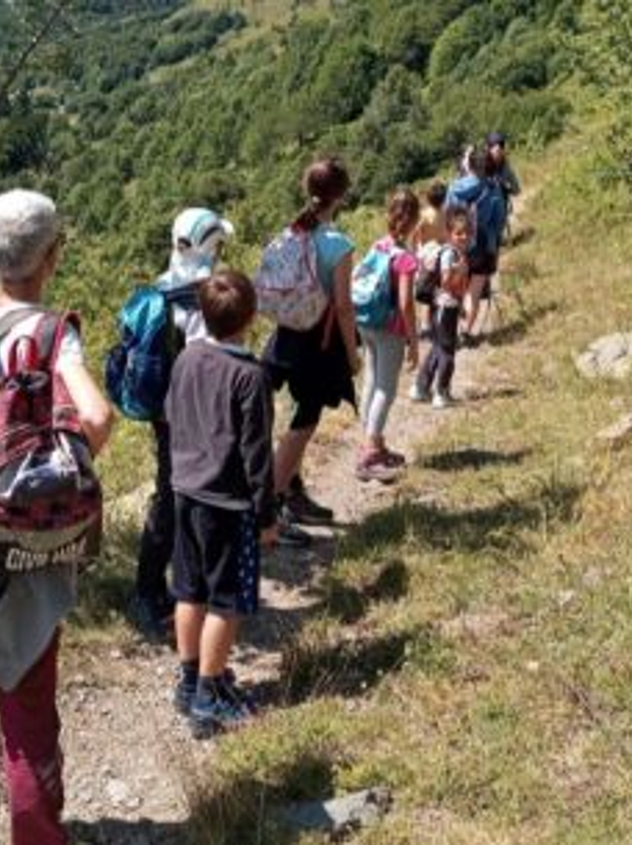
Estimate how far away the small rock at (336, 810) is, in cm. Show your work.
Edge pixels: (282, 822), (391, 799)
Physical size ≈ 38.6 cm
Apparent size = sqrt((391 - 282)^2 + (822 - 799)^2) = 111 px
Focal length ≈ 1220 px
Distance = focal length * physical size / apparent size = 1220 * 38.6 / 111 = 424.3 cm
